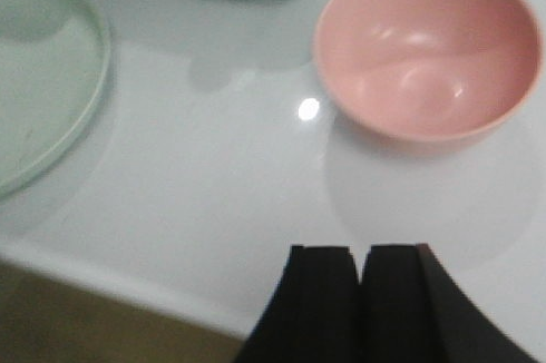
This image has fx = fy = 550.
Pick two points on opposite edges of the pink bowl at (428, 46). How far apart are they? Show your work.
Physical size ≈ 13.6 cm
Opposite edges: (314, 50), (540, 50)
Size in the image = 540 - 314 = 226 px
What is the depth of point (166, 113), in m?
0.372
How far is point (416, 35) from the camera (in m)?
0.363
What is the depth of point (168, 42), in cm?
40.3
